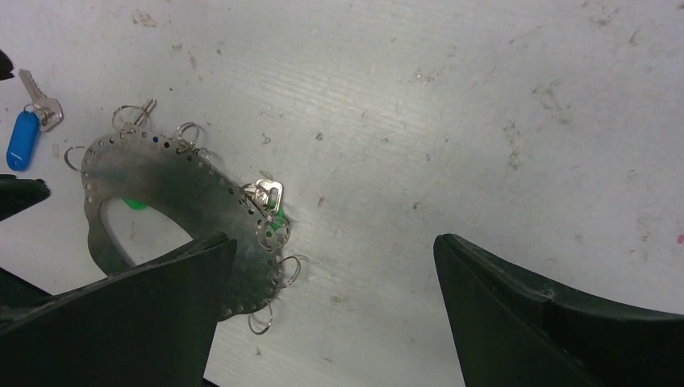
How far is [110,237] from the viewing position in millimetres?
264

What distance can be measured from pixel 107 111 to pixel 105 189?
58mm

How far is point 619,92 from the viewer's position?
201 mm

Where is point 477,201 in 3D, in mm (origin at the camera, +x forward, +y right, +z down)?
(217, 85, 6)

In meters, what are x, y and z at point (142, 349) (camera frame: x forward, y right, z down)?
(0.080, -0.045, 0.036)

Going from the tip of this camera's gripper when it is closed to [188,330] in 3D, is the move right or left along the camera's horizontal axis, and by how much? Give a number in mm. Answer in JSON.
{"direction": "left", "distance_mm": 42}

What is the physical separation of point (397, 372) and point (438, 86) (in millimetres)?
186

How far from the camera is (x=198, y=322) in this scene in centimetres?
11.0

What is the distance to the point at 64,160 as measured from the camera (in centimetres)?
26.9

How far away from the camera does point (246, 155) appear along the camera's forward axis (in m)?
0.242

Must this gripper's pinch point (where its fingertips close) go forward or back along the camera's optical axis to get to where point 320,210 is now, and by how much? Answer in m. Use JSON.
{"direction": "forward", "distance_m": 0.085}

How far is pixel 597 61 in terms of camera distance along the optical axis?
20.3 centimetres

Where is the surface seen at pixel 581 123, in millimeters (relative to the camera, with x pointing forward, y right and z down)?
(205, 144, -41)

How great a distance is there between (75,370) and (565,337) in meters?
0.088

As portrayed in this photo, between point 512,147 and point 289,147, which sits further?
point 289,147

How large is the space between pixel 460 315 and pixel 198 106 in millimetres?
218

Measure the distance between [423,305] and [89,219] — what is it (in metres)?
0.255

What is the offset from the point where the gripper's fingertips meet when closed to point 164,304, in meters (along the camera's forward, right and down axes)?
(-0.060, -0.042, 0.010)

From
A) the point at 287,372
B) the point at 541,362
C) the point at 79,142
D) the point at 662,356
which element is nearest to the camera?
the point at 662,356

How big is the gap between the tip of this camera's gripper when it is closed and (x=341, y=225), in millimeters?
83

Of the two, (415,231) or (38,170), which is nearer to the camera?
(415,231)

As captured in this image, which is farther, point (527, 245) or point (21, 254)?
point (21, 254)

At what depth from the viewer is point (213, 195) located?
24.5 cm

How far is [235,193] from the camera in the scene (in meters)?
0.242

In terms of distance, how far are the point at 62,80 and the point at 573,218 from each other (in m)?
0.373

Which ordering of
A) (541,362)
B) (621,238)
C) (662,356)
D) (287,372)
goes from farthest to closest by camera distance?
(287,372)
(621,238)
(541,362)
(662,356)

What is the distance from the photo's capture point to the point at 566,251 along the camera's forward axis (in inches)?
8.22
